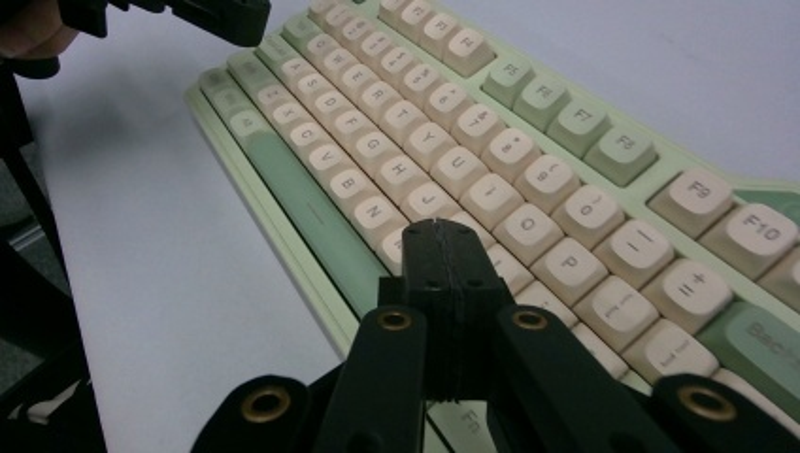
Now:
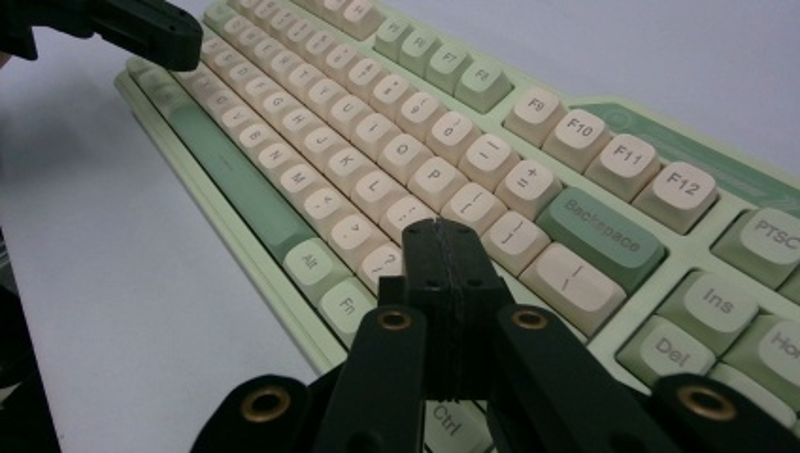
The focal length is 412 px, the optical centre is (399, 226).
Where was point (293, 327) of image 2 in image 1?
hidden
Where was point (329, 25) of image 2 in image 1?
[426, 54]
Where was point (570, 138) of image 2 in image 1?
[748, 240]
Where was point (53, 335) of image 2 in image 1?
[115, 383]
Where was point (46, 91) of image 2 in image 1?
[108, 94]
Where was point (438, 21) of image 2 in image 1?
[539, 52]
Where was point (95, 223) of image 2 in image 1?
[158, 255]
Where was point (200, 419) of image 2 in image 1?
out of view
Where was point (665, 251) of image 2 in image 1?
out of view
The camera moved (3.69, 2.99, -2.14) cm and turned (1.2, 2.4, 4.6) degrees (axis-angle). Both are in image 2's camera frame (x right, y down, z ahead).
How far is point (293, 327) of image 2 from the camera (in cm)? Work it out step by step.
Same point in image 1: hidden, so can't triangulate
Estimated depth ≈ 14.4 cm
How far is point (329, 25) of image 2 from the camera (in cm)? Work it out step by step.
Same point in image 1: (426, 54)
Lens distortion: small
Corrected for the turn = (426, 54) rotated by (-1.2, -2.4, -4.6) degrees = (395, 63)
Shift in x = 395 - 329 = 66 px
Pixels from centre = 395 - 399 = -4 px
Depth = (focal length · move right - pixels from centre · move ahead) / shift = (412 · 3.69 - (-4) · (-2.14)) / 66 = (1520.28 - 8.56) / 66 = 1511.72 / 66 = 22.9 cm
